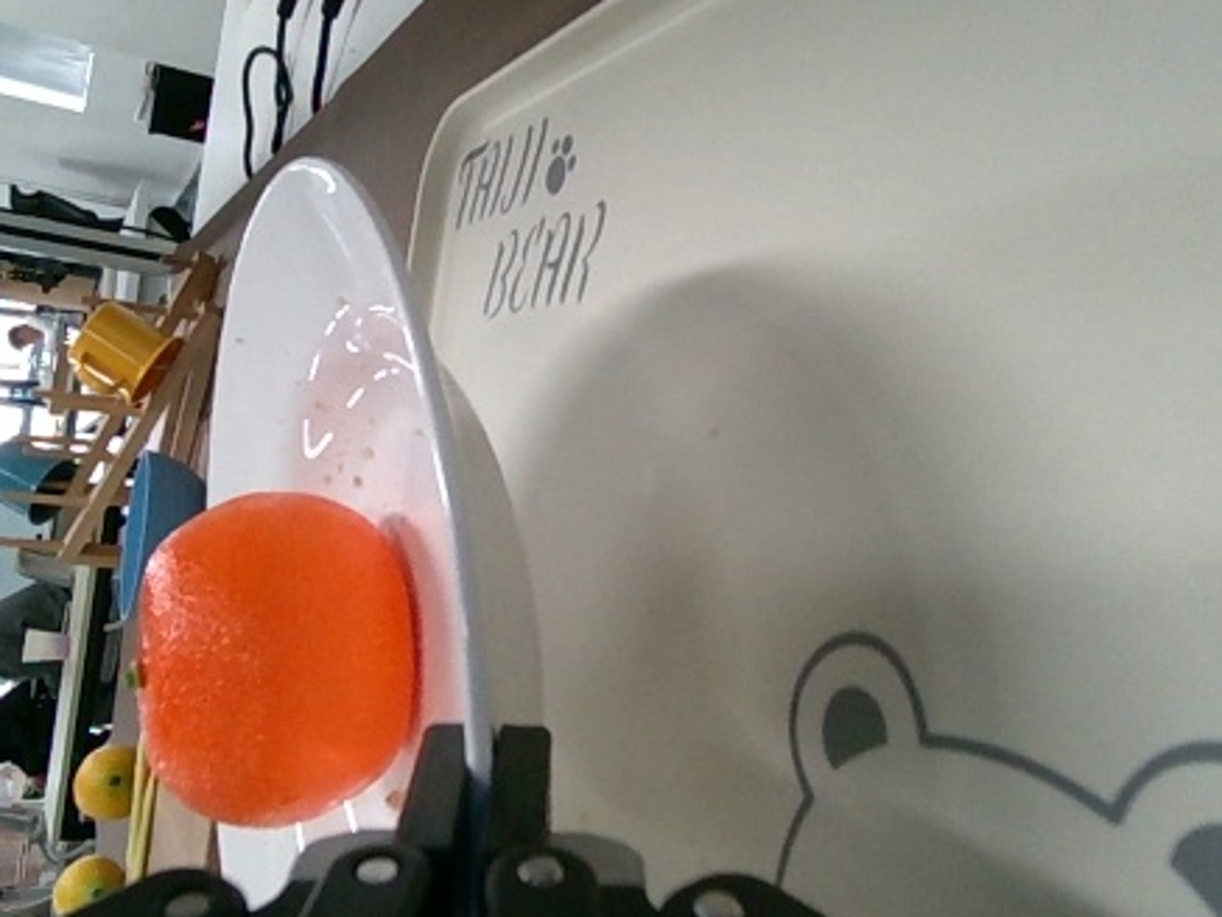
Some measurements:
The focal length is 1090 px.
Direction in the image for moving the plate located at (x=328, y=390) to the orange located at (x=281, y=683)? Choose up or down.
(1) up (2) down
2
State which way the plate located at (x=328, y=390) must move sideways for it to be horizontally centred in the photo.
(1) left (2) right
2
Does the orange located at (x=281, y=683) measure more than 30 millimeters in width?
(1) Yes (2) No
1
